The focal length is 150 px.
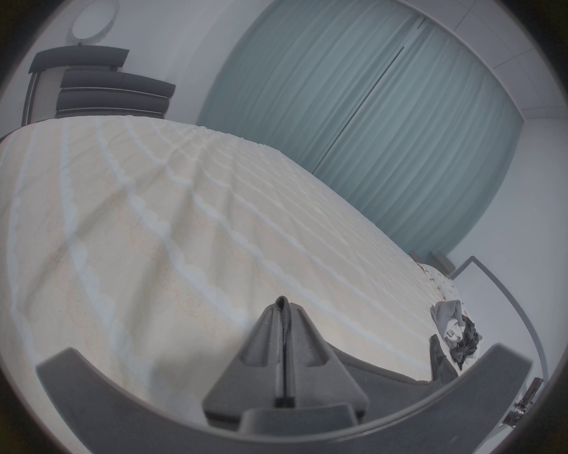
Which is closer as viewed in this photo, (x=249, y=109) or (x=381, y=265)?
(x=381, y=265)

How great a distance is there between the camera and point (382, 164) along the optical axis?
1.148m

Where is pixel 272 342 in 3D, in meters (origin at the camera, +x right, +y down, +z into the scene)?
(-0.005, 0.051, 0.058)

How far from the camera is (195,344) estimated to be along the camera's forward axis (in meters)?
0.081

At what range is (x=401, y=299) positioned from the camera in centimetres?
32.5

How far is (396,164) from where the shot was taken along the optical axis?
1105 millimetres

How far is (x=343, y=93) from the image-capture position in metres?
1.038

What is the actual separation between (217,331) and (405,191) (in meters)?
1.604

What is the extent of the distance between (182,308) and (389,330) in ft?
0.998

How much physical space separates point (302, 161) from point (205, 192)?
1325 millimetres

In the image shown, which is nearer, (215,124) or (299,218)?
(299,218)

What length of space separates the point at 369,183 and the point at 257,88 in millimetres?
1457

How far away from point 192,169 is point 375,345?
394 mm

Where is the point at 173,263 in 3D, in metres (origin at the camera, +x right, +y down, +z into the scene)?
(-0.096, 0.032, 0.114)

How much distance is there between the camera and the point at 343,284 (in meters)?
0.238

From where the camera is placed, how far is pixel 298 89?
113.7 centimetres

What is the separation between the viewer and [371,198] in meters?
1.276

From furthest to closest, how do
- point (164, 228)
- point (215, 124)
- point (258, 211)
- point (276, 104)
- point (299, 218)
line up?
point (215, 124) → point (276, 104) → point (299, 218) → point (258, 211) → point (164, 228)

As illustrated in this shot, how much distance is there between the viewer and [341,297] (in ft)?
0.685

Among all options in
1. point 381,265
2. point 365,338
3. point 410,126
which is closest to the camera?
point 365,338

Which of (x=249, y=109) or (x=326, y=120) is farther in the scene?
(x=249, y=109)

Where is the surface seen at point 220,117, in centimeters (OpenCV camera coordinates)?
(-72.6, -126.8, 146.9)

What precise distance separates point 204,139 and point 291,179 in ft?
1.107
